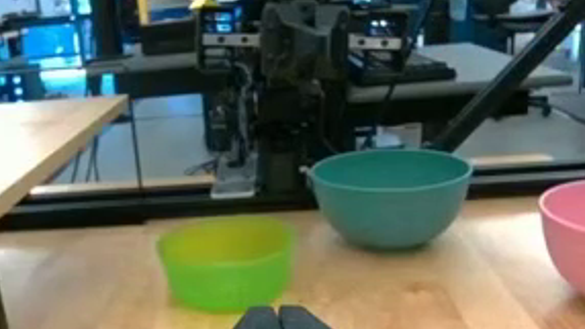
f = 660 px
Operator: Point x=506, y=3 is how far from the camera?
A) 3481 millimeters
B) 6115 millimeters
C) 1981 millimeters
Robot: A) 3481 millimeters
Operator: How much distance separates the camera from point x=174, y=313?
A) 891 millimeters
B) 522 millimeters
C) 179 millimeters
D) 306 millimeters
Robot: B) 522 millimeters
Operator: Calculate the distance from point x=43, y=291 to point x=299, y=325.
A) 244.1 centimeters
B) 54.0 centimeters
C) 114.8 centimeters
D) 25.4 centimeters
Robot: B) 54.0 centimeters
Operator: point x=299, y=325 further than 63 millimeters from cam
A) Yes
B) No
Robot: A) Yes
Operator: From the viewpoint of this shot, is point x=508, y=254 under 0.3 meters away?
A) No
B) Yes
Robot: A) No
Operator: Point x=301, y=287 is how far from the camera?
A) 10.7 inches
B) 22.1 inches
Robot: B) 22.1 inches
